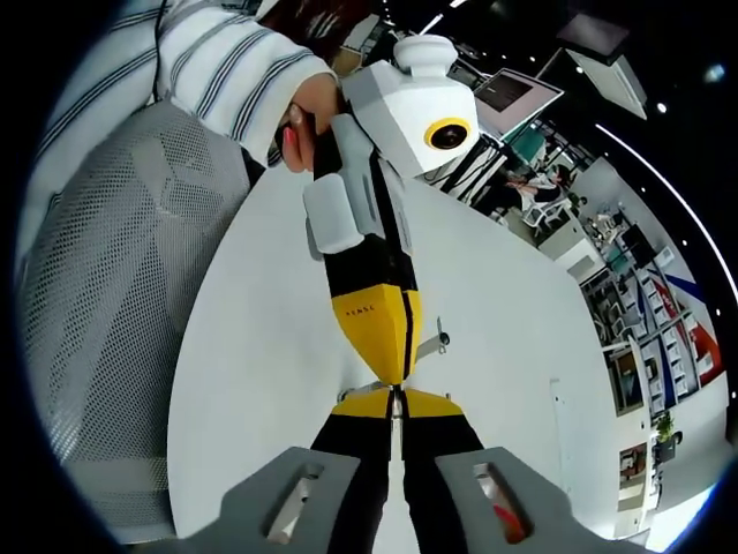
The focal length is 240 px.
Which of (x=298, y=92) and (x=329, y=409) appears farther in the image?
(x=329, y=409)

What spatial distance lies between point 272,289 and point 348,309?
162mm

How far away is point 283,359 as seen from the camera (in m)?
0.200

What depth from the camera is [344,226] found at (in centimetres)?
9.6

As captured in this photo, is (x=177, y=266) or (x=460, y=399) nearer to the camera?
(x=177, y=266)

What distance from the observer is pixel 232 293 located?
0.206 metres

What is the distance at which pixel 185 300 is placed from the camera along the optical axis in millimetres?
202

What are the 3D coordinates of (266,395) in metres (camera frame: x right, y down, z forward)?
(-0.101, 0.097, 0.175)

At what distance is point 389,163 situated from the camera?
0.151m

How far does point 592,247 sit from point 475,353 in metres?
3.622

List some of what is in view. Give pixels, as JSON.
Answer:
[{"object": "grey mesh chair", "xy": [105, 290]}]

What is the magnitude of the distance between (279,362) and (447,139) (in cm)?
21.7

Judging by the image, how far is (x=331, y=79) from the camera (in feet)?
0.357

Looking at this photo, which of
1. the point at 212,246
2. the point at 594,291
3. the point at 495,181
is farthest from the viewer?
the point at 594,291

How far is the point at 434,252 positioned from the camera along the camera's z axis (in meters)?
0.395

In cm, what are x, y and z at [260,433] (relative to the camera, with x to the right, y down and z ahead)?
(-10.4, 12.5, 15.4)

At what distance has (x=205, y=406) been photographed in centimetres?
14.1

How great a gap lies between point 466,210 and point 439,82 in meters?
0.502
